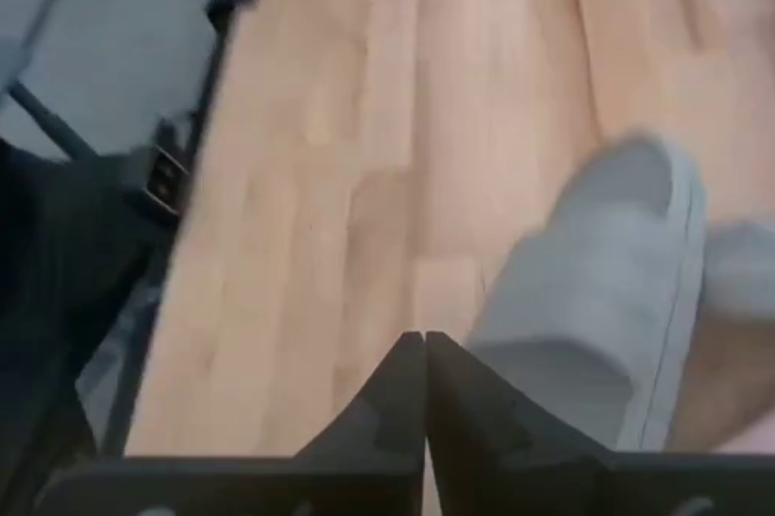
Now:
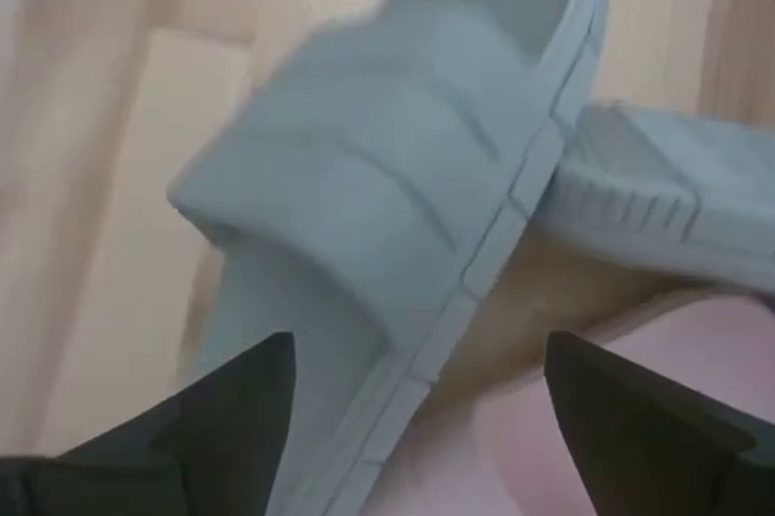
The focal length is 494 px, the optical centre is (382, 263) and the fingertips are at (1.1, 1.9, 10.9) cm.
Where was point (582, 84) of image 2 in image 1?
[699, 220]
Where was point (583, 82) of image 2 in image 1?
[700, 218]
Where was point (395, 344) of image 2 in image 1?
[638, 384]
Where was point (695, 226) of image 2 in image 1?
out of view
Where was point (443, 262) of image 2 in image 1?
[651, 335]
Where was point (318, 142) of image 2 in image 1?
[561, 287]
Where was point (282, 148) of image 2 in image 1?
[540, 296]
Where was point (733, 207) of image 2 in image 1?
out of view
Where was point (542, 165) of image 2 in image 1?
[693, 271]
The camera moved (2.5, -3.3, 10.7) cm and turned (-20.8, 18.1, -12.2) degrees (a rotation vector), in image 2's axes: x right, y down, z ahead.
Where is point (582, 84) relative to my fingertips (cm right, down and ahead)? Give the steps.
Same point in image 1: (699, 220)
Lens distortion: small, but the point shifts too little to triangulate reliably
Depth by eye: about 13.8 cm
Right of the camera = (x - centre x) * depth / focal length = (582 - 382) * 13.8 / 494 = 5.6 cm
Down from the camera = (y - centre y) * depth / focal length = (84 - 263) * 13.8 / 494 = -5.0 cm
Offset = (right, down, depth) - fingertips = (5.6, -5.0, 13.8) - (1.1, 1.9, 10.9) = (4.5, -6.9, 2.9) cm
If I closed now, would that point be between the fingertips? no
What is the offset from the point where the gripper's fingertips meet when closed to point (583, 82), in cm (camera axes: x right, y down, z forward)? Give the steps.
Same point in image 1: (700, 218)
Lens distortion: small, but the point shifts too little to triangulate reliably
Depth by eye: about 13.8 cm
Right of the camera = (x - centre x) * depth / focal length = (583 - 382) * 13.8 / 494 = 5.6 cm
Down from the camera = (y - centre y) * depth / focal length = (82 - 263) * 13.8 / 494 = -5.1 cm
Offset = (right, down, depth) - fingertips = (5.6, -5.1, 13.8) - (1.1, 1.9, 10.9) = (4.5, -7.0, 2.9) cm
If I closed now, would that point be between the fingertips? no
